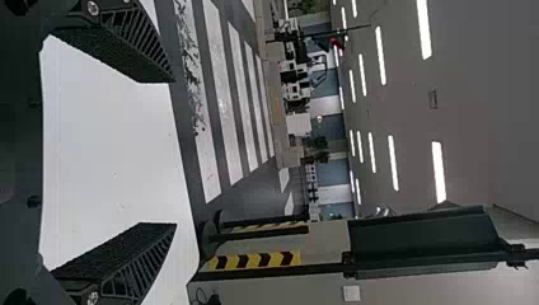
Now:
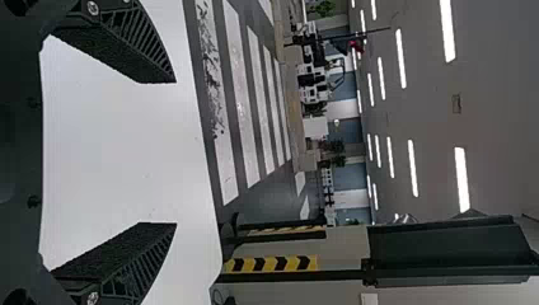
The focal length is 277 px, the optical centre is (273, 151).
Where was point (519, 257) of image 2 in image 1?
[488, 244]
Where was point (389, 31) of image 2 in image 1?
[369, 28]
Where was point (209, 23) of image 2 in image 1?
[187, 18]
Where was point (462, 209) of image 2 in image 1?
[438, 200]
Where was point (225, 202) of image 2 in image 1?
[208, 200]
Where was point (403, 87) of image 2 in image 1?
[383, 83]
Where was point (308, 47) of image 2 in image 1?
[290, 44]
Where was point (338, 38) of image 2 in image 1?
[320, 35]
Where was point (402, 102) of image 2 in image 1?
[383, 98]
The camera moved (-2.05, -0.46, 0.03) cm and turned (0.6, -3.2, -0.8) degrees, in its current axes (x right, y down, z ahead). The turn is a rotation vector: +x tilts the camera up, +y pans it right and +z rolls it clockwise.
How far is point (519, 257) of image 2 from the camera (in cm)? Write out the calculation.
Match in image 1: (488, 244)
Lens distortion: small
With the camera's turn undone = (488, 244) rotated by (-0.6, 3.2, 0.8) degrees = (513, 255)
Disparity in x = 513 − 519 = -6 px, too small to triangulate
Estimated depth ≈ 131.6 cm
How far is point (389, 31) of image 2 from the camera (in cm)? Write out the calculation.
Match in image 1: (369, 28)
Lens distortion: small
With the camera's turn undone = (369, 28) rotated by (-0.6, 3.2, 0.8) degrees = (388, 30)
Disparity in x = 388 − 389 = -1 px, too small to triangulate
Estimated depth ≈ 669.5 cm
